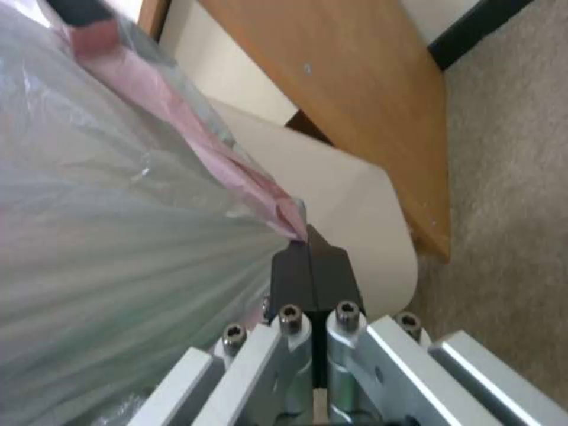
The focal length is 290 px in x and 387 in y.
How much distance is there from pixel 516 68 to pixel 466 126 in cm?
8.5

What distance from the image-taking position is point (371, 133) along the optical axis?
0.371 m

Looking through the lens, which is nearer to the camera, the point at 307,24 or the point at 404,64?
the point at 307,24

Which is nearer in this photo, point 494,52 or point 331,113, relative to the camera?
point 331,113

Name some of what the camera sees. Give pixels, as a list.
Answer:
- trash can [355,201]

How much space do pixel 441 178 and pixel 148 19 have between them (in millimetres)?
429

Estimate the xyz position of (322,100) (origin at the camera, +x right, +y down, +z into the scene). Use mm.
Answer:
(40, -92, 323)

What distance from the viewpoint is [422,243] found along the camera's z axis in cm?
41.1

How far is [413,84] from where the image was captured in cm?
48.1

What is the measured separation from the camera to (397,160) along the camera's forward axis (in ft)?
1.285

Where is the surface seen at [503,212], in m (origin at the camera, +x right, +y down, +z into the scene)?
(0.281, 0.003, 0.371)

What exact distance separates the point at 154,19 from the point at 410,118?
1.192 ft

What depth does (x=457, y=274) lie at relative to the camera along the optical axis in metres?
0.390

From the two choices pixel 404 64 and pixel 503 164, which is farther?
pixel 404 64

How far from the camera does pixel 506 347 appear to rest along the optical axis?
0.316 metres

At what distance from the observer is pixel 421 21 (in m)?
0.530

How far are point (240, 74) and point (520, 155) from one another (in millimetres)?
371

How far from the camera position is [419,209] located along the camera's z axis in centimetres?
39.4
